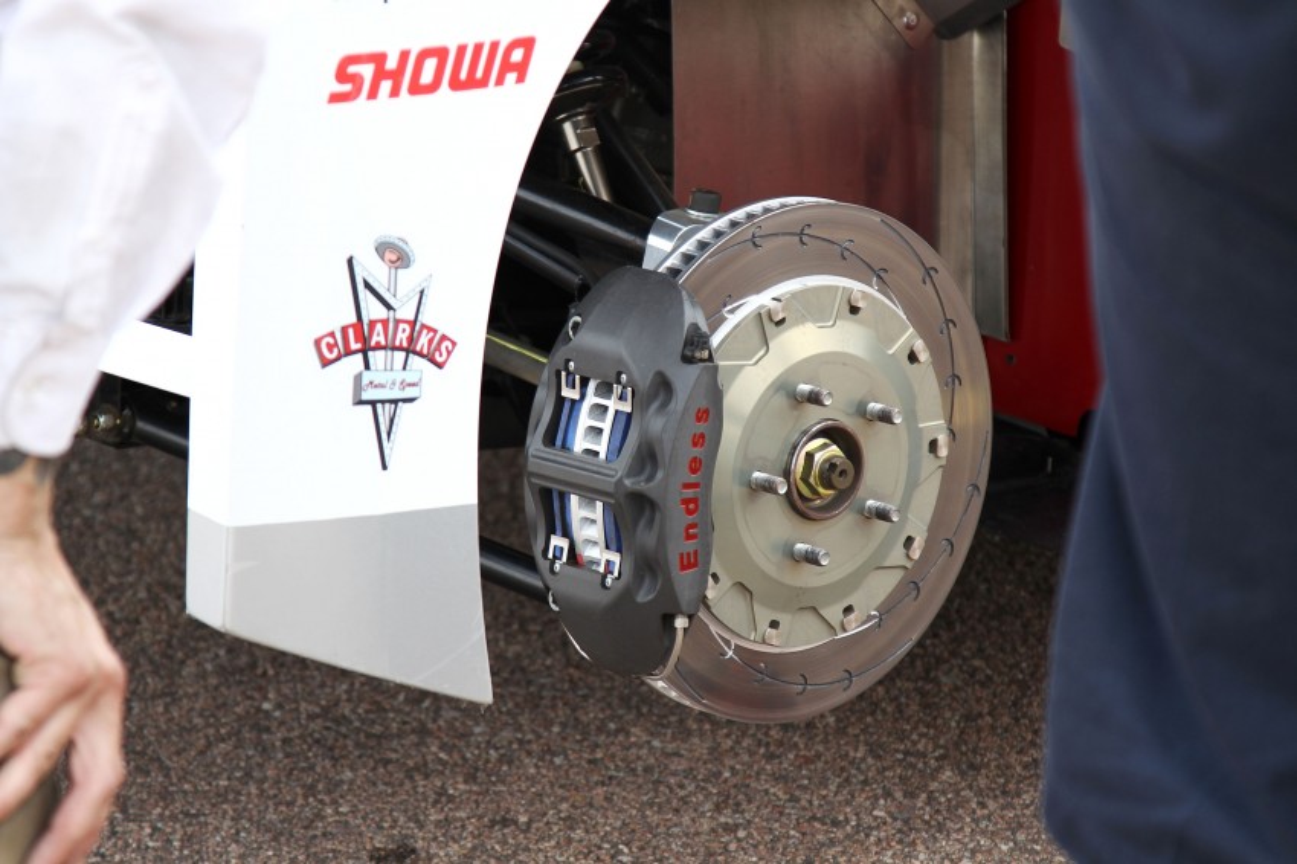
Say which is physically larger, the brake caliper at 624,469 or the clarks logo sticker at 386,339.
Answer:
the brake caliper
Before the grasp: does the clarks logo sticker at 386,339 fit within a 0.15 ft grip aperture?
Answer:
no
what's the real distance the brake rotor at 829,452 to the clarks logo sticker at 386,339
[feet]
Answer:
1 ft
